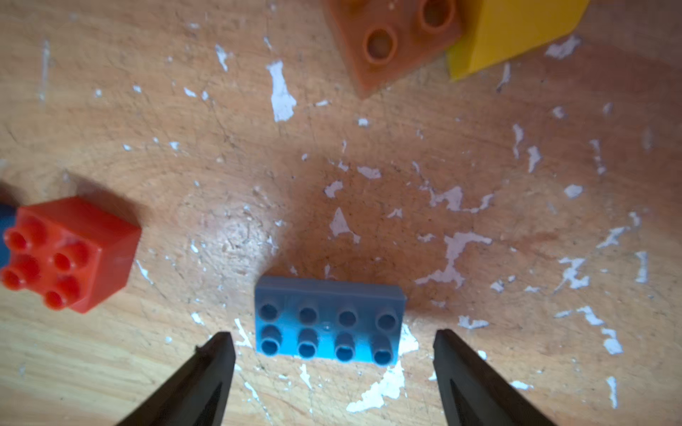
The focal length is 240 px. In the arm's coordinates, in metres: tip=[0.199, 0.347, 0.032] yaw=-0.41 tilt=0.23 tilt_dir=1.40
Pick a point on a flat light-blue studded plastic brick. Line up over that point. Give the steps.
Flat light-blue studded plastic brick: at (326, 320)
Spot straight below the gripper: (335, 338)
Gap right in the image ~ -0.004 m
Gap up in the image ~ 0.006 m
Image right, in the arm's axes = (cos(yaw), sin(yaw)) = (cos(-0.41), sin(-0.41)) = (0.917, -0.399)
Image up, in the arm's axes = (-sin(yaw), cos(yaw)) = (0.399, 0.917)
Move = gap right * image right + gap up * image up = -0.004 * (0.917, -0.399) + 0.006 * (0.399, 0.917) = (-0.001, 0.007) m
Target = tip + move = (0.199, 0.347) + (-0.001, 0.007) = (0.198, 0.354) m
Distance to move = sqrt((-0.001)**2 + 0.007**2) = 0.007 m
Lined up already (within 0.02 m)? 0.007 < 0.02, so yes
